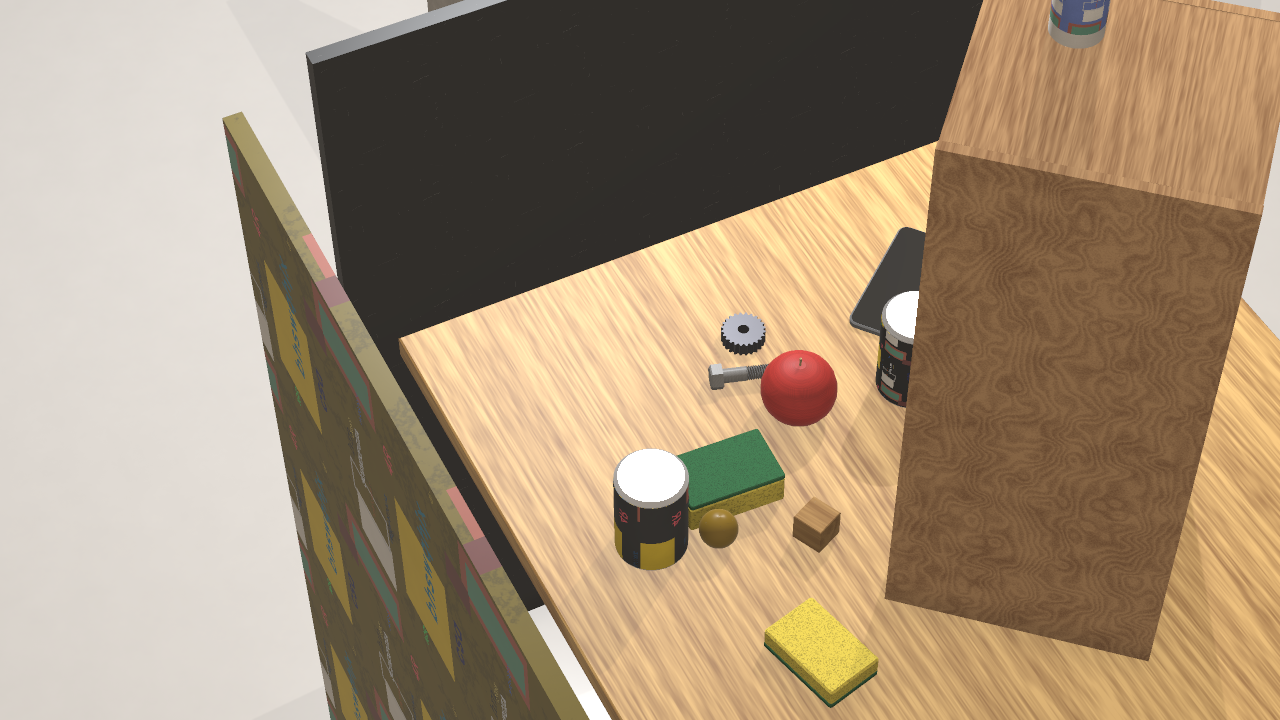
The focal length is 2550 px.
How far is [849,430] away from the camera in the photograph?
2659 millimetres

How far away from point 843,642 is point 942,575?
11.6 centimetres

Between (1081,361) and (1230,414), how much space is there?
1.790 feet

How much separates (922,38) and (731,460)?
0.706 metres

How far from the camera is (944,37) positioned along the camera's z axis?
3.053 m

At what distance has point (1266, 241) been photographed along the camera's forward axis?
3.948 meters

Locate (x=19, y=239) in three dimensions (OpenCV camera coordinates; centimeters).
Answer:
(-96.6, -18.8, 396.9)

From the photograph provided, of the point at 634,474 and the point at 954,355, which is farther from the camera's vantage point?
the point at 634,474

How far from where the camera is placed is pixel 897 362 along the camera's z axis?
262.7cm

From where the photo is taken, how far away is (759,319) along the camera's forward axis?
8.991ft

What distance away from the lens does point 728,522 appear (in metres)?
2.536

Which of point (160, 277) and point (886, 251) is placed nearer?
point (886, 251)

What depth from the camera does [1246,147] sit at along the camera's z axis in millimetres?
2050

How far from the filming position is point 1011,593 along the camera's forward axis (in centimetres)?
245.2

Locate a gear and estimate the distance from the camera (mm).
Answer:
(743, 334), 2727 mm

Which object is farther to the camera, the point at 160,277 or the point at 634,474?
the point at 160,277

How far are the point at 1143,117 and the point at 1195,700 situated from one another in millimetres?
649

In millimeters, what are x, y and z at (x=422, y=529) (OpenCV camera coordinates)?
(-190, 148, 2227)
